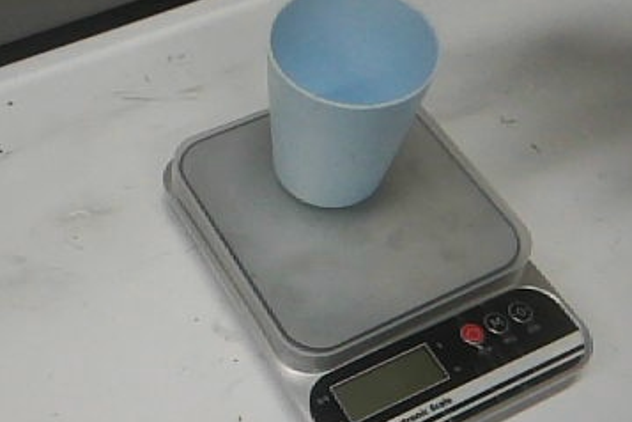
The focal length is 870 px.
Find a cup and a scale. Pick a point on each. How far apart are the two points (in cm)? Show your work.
Cup: pixel (353, 52), depth ≈ 41.6 cm
Scale: pixel (404, 314), depth ≈ 40.7 cm
Gap across the image ≈ 12.7 cm
Depth gap = 41.6 − 40.7 = 0.9 cm
Distance = √(gap across the image² + depth gap²) = √(12.7² + 0.9²) = 12.7 cm
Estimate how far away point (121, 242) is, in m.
0.466
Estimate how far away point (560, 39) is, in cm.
56.0
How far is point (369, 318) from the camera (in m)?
0.404
